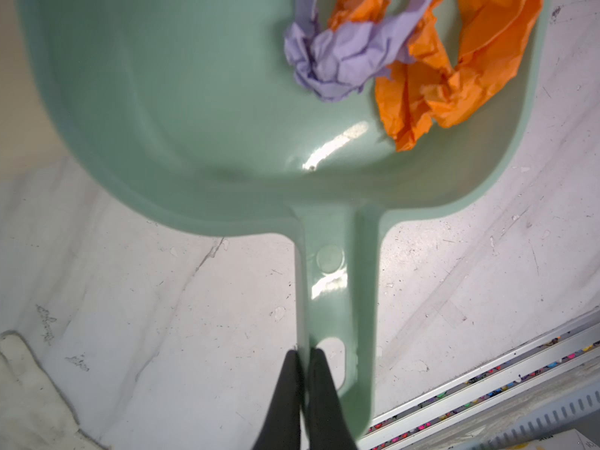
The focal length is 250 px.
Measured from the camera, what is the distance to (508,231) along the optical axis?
26.6 cm

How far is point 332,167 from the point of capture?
0.342 ft

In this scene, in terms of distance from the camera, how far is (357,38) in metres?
0.09

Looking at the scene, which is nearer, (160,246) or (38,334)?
(160,246)

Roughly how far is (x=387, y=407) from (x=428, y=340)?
9.7 centimetres

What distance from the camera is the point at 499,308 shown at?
0.28m

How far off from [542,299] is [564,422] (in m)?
0.17

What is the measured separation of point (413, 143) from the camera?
100mm

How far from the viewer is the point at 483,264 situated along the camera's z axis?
274mm

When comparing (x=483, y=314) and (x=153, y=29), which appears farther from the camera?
(x=483, y=314)

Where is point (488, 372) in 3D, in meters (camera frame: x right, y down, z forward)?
(0.236, 0.171, 0.310)

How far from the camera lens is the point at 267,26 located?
8.5 cm

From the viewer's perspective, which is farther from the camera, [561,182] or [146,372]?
[146,372]

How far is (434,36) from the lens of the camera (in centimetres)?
8.5

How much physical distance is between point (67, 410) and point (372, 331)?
16.35 inches

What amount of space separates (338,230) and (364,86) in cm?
5.5

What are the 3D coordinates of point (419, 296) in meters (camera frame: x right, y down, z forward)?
(0.135, 0.075, 0.282)
